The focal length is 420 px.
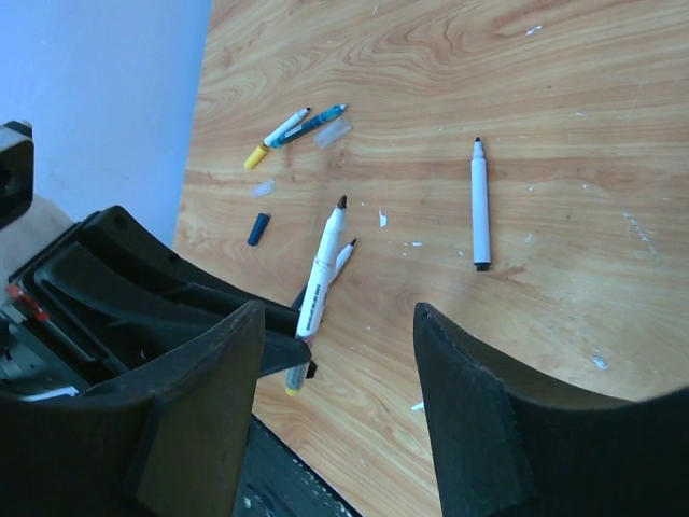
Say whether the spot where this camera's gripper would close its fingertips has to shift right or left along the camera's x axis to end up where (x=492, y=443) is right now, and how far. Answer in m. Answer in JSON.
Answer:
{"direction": "right", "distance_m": 0.033}

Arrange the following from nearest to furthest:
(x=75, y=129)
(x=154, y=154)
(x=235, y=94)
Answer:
(x=235, y=94) → (x=75, y=129) → (x=154, y=154)

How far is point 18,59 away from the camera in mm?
582

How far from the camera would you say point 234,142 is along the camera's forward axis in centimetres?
55.9

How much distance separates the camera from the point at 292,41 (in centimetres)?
47.2

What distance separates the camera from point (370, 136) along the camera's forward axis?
354 mm

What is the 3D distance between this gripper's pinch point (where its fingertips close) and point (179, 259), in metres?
0.11

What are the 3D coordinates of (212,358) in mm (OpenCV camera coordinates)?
(-29, 23, 93)

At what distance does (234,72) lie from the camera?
0.59 m

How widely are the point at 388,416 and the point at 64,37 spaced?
693 millimetres

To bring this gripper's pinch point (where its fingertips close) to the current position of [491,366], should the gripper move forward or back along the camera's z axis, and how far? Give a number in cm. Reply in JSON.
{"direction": "back", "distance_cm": 6.0}

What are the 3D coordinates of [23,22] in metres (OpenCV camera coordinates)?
(-0.444, -0.326, 0.579)

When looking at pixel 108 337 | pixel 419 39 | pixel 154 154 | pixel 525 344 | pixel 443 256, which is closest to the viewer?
pixel 108 337

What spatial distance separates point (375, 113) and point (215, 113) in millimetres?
354

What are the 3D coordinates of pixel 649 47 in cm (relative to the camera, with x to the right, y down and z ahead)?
(15.2, -10.3, 20.5)

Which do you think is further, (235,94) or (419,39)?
(235,94)

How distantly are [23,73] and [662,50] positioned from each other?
73.7cm

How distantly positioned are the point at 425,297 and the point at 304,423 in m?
0.18

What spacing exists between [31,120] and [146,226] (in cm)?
22.1

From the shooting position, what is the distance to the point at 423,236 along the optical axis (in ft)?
0.98

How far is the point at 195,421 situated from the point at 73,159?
704 mm

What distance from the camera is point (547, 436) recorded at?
2.15 inches

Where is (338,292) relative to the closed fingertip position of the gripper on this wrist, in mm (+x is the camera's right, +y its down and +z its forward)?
(4, 12, 216)

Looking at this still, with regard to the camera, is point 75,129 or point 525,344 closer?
point 525,344

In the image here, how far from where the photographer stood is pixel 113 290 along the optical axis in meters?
0.18

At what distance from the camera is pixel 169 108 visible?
712 mm

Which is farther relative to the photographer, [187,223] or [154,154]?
[154,154]
